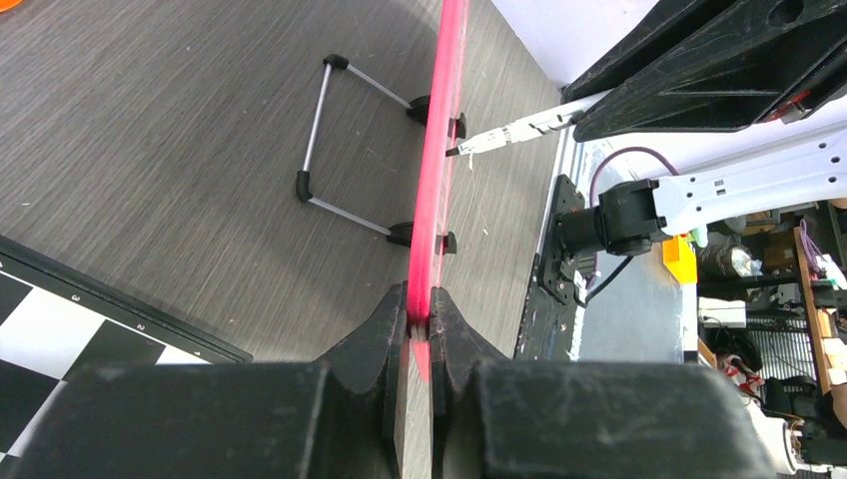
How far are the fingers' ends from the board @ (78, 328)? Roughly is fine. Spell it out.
twenty centimetres
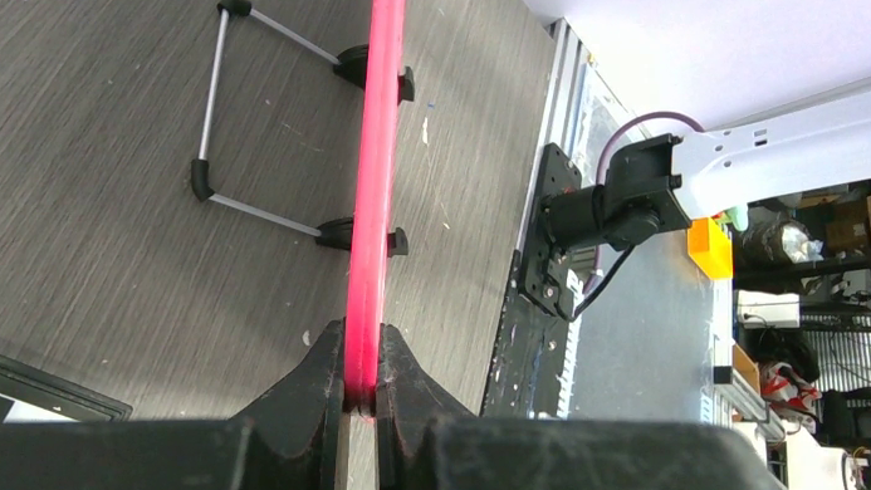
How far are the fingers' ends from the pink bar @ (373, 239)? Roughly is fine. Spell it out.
six centimetres
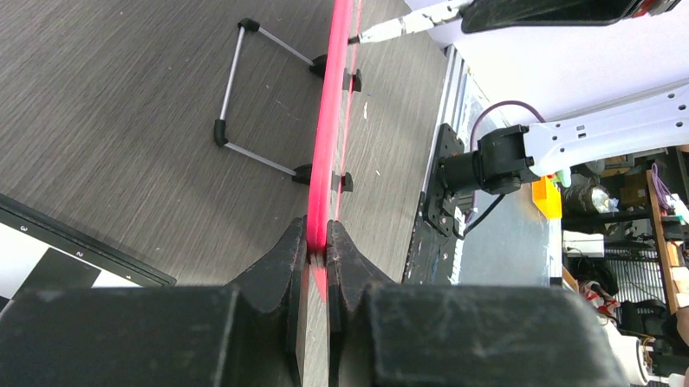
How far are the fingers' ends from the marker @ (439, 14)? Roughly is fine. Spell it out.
twelve centimetres
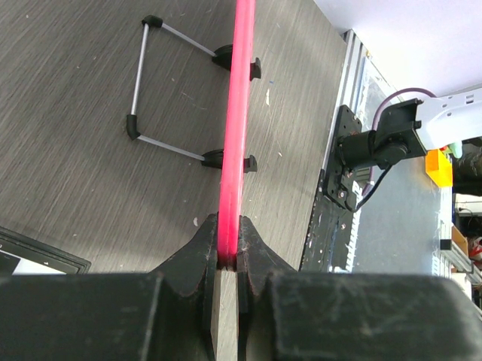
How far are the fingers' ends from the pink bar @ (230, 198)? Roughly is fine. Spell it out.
four centimetres
